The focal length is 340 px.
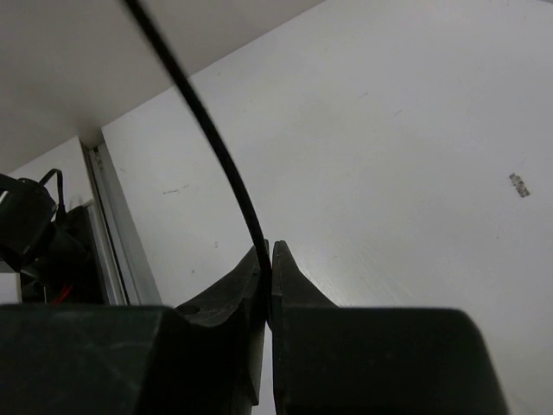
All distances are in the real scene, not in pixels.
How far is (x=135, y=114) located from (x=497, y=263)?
60.8 centimetres

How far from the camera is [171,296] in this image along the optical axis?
379mm

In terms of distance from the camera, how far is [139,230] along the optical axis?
45.2 cm

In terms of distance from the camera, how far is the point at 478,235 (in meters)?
0.330

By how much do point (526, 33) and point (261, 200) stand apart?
0.455 m

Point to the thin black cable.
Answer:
(217, 147)

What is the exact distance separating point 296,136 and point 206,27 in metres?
0.315

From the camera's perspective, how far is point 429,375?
1.17 inches

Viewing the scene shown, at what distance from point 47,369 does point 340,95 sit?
52.1cm

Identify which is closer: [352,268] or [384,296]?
[384,296]

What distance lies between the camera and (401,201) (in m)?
0.375

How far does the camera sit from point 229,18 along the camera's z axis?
631mm

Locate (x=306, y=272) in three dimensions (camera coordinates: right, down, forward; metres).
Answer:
(0.023, 0.071, 0.355)

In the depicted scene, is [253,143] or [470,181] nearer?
[470,181]

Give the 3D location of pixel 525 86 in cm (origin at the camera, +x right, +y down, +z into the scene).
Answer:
(30.8, -15.2, 42.8)

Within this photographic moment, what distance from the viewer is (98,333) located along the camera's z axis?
3.2 cm

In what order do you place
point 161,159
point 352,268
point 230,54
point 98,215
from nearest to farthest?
1. point 352,268
2. point 98,215
3. point 161,159
4. point 230,54

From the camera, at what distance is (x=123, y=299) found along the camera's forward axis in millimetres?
398
